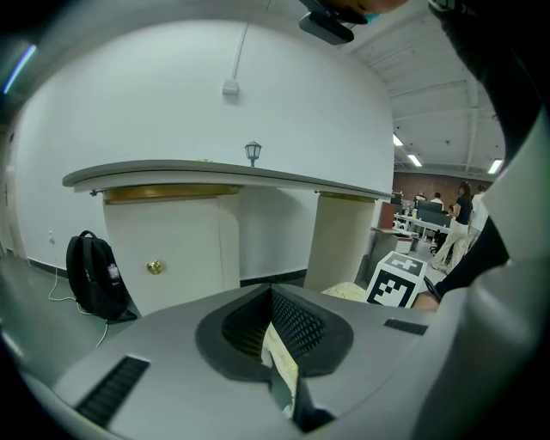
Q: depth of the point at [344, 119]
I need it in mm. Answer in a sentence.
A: From the look of it, the point at [344, 119] is 838 mm from the camera.
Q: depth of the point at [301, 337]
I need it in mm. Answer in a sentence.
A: From the look of it, the point at [301, 337] is 67 mm from the camera.
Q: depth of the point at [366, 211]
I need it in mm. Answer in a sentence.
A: From the look of it, the point at [366, 211] is 482 mm from the camera.
